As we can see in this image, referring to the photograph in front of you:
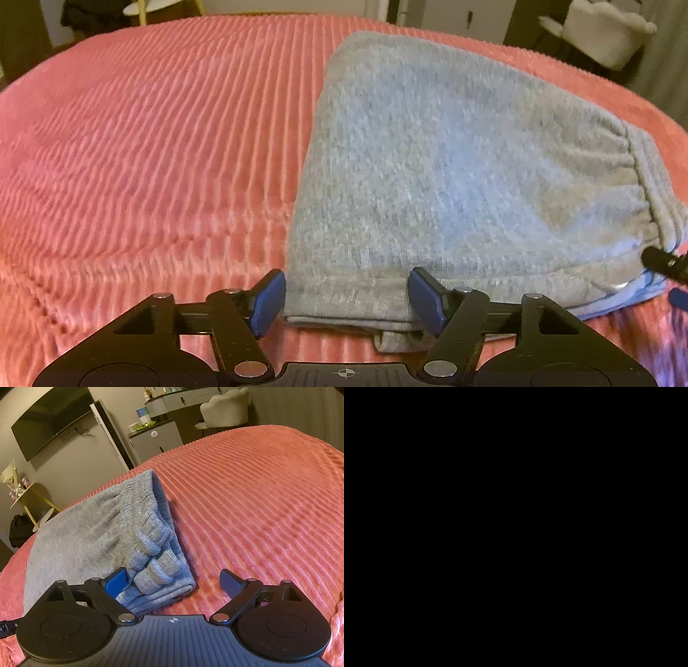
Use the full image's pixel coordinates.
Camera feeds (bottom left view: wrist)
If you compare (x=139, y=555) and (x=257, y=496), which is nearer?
(x=139, y=555)

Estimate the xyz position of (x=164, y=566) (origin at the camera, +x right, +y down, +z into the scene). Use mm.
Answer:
(-8, 28, 137)

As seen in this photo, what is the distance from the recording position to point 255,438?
1.172 ft

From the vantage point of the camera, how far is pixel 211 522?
211 millimetres

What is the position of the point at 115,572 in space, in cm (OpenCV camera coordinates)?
(-4.4, 2.9, 11.5)

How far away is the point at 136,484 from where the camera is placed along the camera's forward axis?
195 millimetres

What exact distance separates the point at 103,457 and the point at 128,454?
1.236 ft

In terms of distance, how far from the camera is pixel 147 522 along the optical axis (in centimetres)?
13.7

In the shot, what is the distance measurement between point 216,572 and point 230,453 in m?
0.31

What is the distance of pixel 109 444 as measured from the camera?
1.40 metres

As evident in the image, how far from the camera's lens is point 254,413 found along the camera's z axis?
1.09 m

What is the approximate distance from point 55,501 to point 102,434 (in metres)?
0.96

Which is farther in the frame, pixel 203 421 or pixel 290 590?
pixel 203 421

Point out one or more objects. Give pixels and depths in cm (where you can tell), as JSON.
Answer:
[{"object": "pants", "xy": [85, 533], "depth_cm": 22.4}, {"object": "wall television", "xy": [51, 421]}]

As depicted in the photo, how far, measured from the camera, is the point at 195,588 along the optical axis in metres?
0.16

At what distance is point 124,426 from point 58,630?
1708 millimetres

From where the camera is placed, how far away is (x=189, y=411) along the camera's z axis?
110.4 cm
